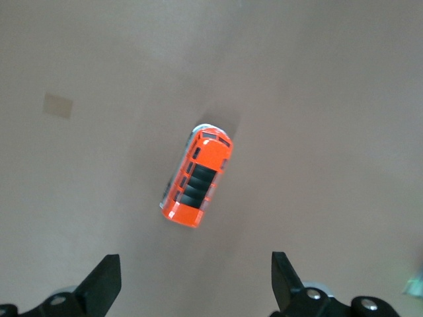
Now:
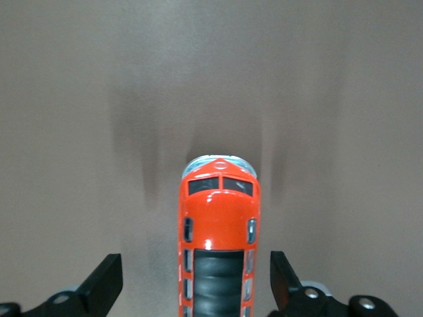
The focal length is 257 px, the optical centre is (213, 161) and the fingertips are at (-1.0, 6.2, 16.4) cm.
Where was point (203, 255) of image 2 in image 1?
[199, 167]
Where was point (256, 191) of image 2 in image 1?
[230, 147]
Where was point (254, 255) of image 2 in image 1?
[219, 176]
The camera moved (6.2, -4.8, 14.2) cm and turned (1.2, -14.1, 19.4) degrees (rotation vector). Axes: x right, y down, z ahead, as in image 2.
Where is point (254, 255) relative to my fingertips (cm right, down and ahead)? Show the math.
In image 1: (219, 176)
Lens distortion: small
Corrected for the turn = (219, 176) rotated by (-1.2, 14.1, -19.4) degrees = (289, 168)
Shift in y = 168 − 255 = -87 px
Pixels from centre = 168 − 161 = 7 px
Depth = (focal length × move down − pixels from centre × move ahead) / shift = (257 × (-4.8) − 7 × 14.2) / (-87) = (-1233.6 − 99.4) / (-87) = -1333 / (-87) = 15.3 cm
Right of the camera = (x − centre x) × depth / focal length = (254 − 213) × 15.3 / 257 = 2.4 cm
Down from the camera = (y − centre y) × depth / focal length = (255 − 161) × 15.3 / 257 = 5.6 cm
From the fingertips = (right, down, depth) − fingertips = (2.4, 5.6, 15.3) − (-1.0, 6.2, 16.4) = (3.4, -0.6, -1.1) cm
Would closing now pinch that exact spot? maybe
